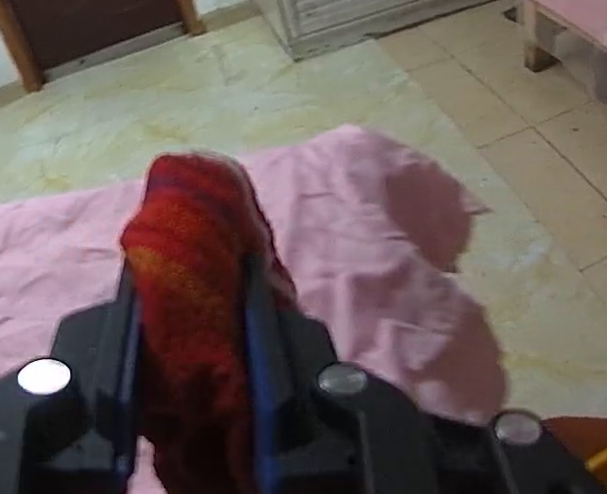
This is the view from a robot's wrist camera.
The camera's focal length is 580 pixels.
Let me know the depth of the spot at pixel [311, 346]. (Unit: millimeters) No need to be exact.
About 97 mm
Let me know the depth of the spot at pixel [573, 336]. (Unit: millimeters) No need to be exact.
About 1063 mm
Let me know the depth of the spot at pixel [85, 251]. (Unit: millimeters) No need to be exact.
About 341 mm
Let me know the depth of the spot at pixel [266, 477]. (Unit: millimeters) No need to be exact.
About 77 mm
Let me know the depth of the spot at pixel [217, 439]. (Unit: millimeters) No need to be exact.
About 97 mm
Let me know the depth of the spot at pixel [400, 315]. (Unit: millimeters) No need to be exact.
About 273 mm
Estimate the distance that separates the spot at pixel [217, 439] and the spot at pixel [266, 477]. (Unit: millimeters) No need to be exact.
About 22 mm
